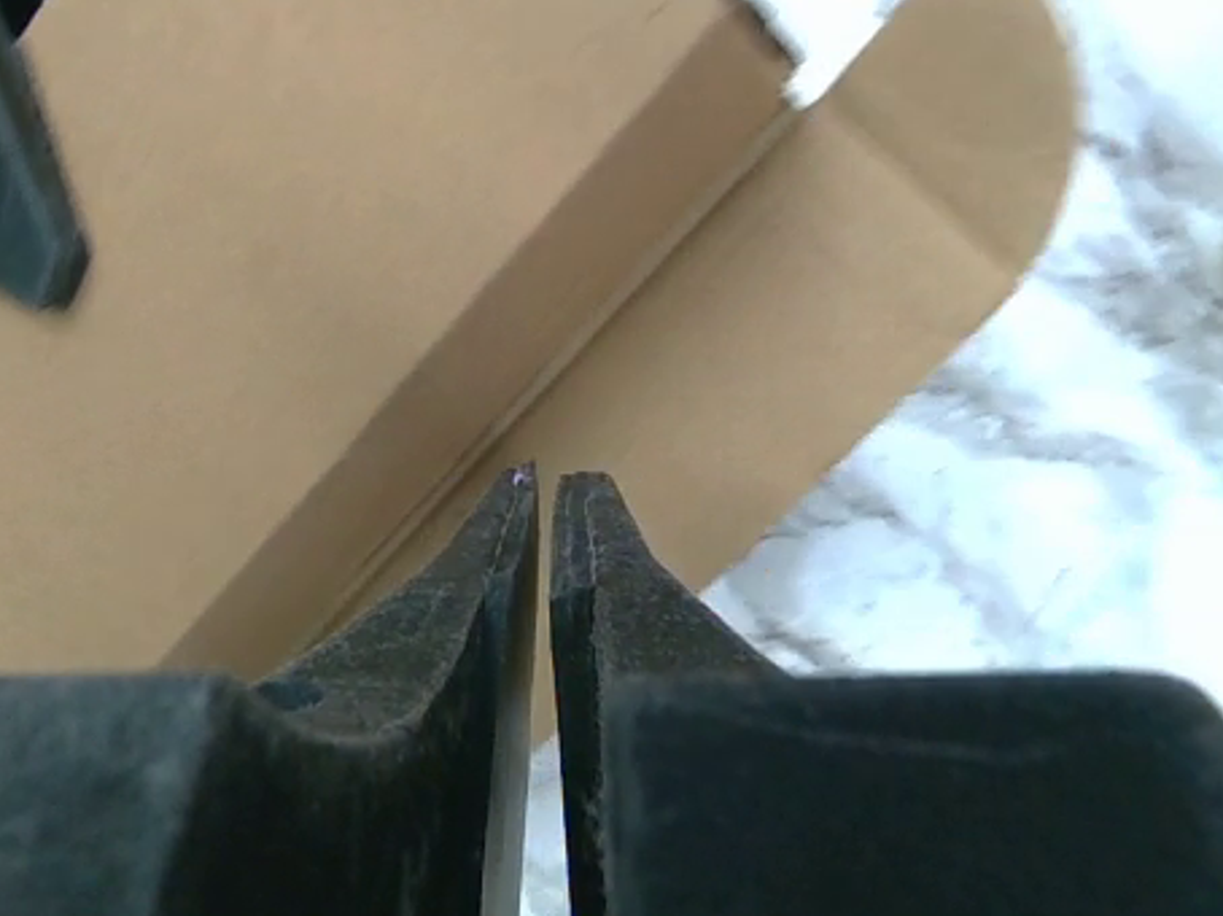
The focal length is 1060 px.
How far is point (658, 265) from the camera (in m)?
0.188
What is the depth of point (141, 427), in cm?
17.1
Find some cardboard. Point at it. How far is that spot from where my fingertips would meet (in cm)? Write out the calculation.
Where the fingertips would meet: at (549, 488), depth ~ 14.9 cm
Cardboard: at (445, 109), depth ~ 15.0 cm
Ahead = object depth - fingertip depth = 15.0 - 14.9 = 0.1 cm
Right of the fingertips ~ -1.5 cm
Down from the fingertips ~ -5.3 cm
Distance = sqrt(ahead**2 + right**2 + down**2) = sqrt(0.1**2 + (-1.5)**2 + (-5.3)**2) = 5.5 cm
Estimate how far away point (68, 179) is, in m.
0.174
